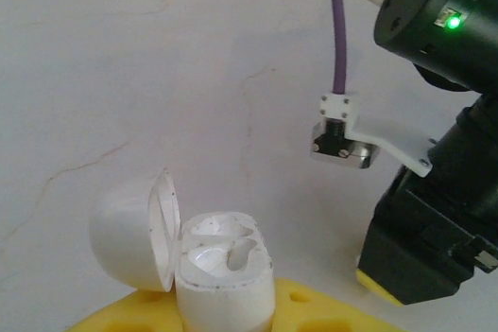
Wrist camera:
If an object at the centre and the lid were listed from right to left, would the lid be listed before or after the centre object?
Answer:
After.
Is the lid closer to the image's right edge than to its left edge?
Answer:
No.
